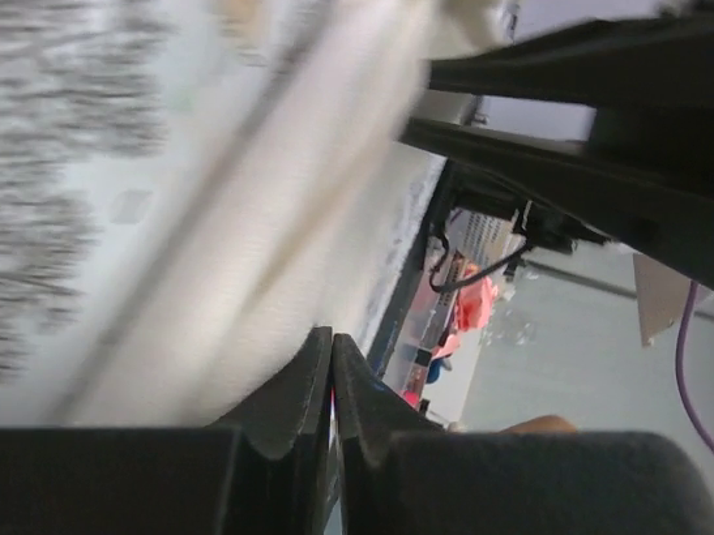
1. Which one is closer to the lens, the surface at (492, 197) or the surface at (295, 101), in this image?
the surface at (295, 101)
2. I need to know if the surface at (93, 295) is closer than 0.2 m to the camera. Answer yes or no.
yes
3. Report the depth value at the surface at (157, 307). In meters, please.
0.088 m
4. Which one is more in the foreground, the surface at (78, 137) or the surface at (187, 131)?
the surface at (78, 137)
